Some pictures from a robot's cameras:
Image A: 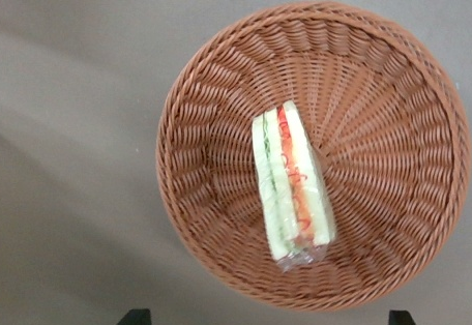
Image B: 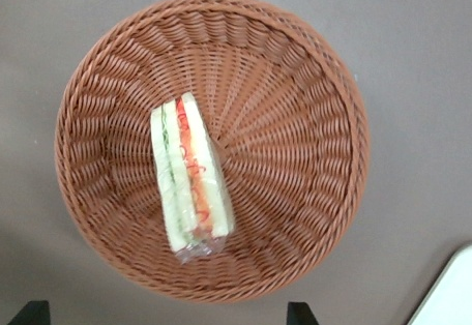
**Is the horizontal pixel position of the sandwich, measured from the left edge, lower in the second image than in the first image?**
Yes

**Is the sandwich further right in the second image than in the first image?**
No

